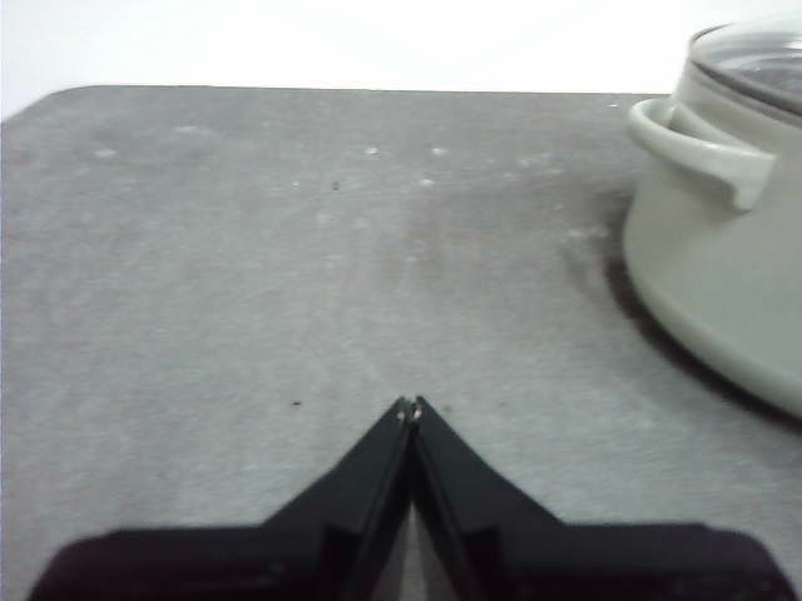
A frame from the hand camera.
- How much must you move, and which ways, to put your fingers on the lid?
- Right: 8 inches, up: 4 inches, forward: 10 inches
